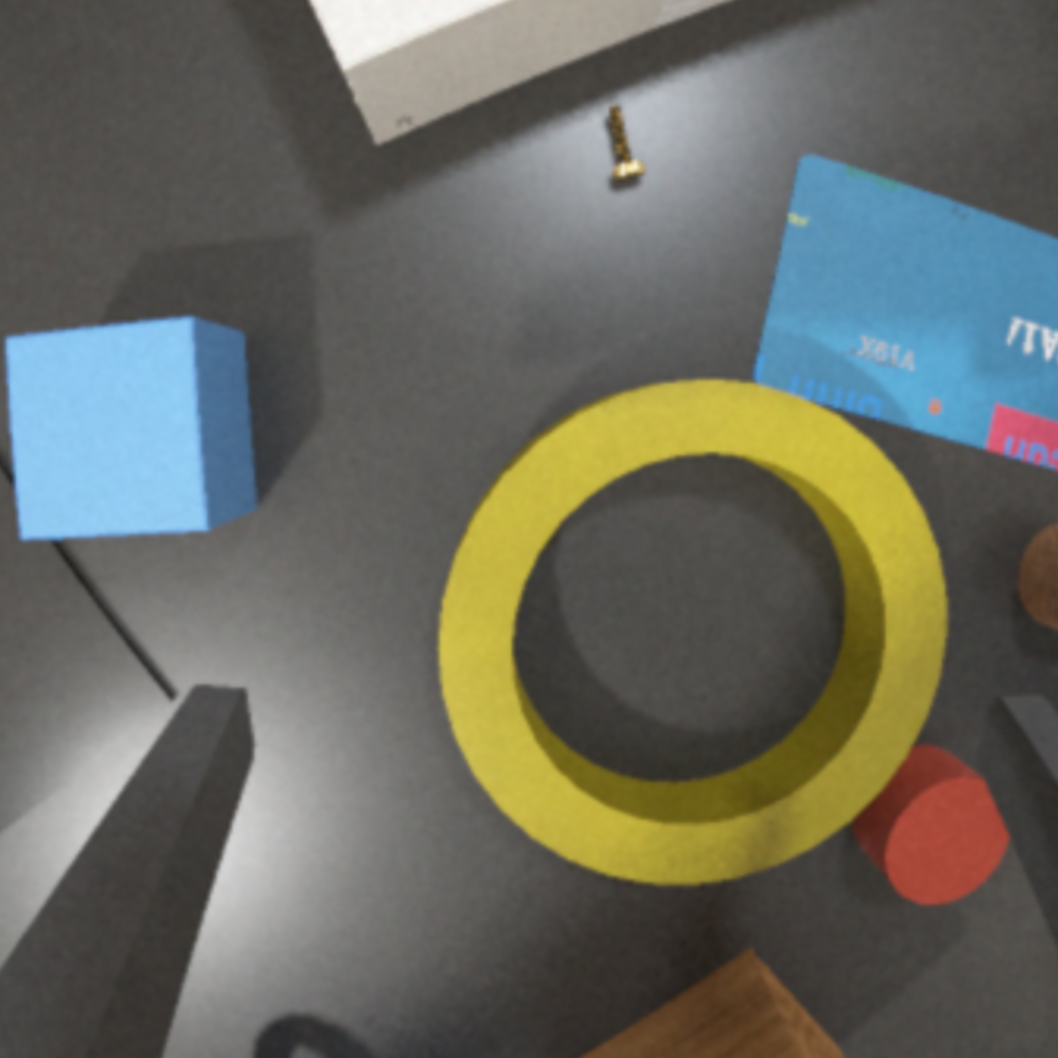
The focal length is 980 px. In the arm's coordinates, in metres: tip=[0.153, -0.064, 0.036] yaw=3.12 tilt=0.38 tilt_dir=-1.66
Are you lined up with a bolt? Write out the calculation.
Bolt: at (623, 149)
Spot straight below the gripper: (571, 589)
Gap right in the picture ≈ 0.008 m
Gap up in the picture ≈ 0.094 m
Picture right, in the arm's axes = (cos(yaw), sin(yaw)) = (cos(3.12), sin(3.12)) = (-1.000, 0.022)
Picture up, in the arm's axes = (-sin(yaw), cos(yaw)) = (-0.022, -1.000)
Move = gap right · picture right + gap up · picture up = 0.008 · (-1.000, 0.022) + 0.094 · (-0.022, -1.000) = (-0.010, -0.094) m
New position = tip + move = (0.153, -0.064) + (-0.010, -0.094) = (0.143, -0.158) m
Length of the move = √((-0.010)² + (-0.094)²) = 0.095 m
Lined up (within 0.02 m)? 0.095 ≥ 0.02, so no
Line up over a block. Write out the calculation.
Block: at (130, 428)
Spot straight below the gripper: (571, 589)
Gap right in the picture ≈ -0.084 m
Gap up in the picture ≈ 0.032 m
Picture right, in the arm's axes = (cos(yaw), sin(yaw)) = (cos(3.12), sin(3.12)) = (-1.000, 0.022)
Picture up, in the arm's axes = (-sin(yaw), cos(yaw)) = (-0.022, -1.000)
Move = gap right · picture right + gap up · picture up = -0.084 · (-1.000, 0.022) + 0.032 · (-0.022, -1.000) = (0.083, -0.034) m
New position = tip + move = (0.153, -0.064) + (0.083, -0.034) = (0.236, -0.098) m
Length of the move = √(0.083² + (-0.034)²) = 0.090 m
Lined up before moving (within 0.02 m)? 0.090 ≥ 0.02, so no
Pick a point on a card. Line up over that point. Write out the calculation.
Card: at (933, 315)
Spot straight below the gripper: (571, 589)
Gap right in the picture ≈ 0.082 m
Gap up in the picture ≈ 0.063 m
Picture right, in the arm's axes = (cos(yaw), sin(yaw)) = (cos(3.12), sin(3.12)) = (-1.000, 0.022)
Picture up, in the arm's axes = (-sin(yaw), cos(yaw)) = (-0.022, -1.000)
Move = gap right · picture right + gap up · picture up = 0.082 · (-1.000, 0.022) + 0.063 · (-0.022, -1.000) = (-0.083, -0.061) m
New position = tip + move = (0.153, -0.064) + (-0.083, -0.061) = (0.070, -0.125) m
Length of the move = √((-0.083)² + (-0.061)²) = 0.103 m
Lined up before moving (within 0.02 m)? 0.103 ≥ 0.02, so no
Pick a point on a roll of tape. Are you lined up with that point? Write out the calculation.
Roll of tape: at (789, 773)
Spot straight below the gripper: (571, 589)
Gap right in the picture ≈ 0.048 m
Gap up in the picture ≈ -0.038 m
Picture right, in the arm's axes = (cos(yaw), sin(yaw)) = (cos(3.12), sin(3.12)) = (-1.000, 0.022)
Picture up, in the arm's axes = (-sin(yaw), cos(yaw)) = (-0.022, -1.000)
Move = gap right · picture right + gap up · picture up = 0.048 · (-1.000, 0.022) + (-0.038) · (-0.022, -1.000) = (-0.047, 0.039) m
New position = tip + move = (0.153, -0.064) + (-0.047, 0.039) = (0.106, -0.025) m
Length of the move = √((-0.047)² + 0.039²) = 0.061 m
Lined up (within 0.02 m)? 0.061 ≥ 0.02, so no
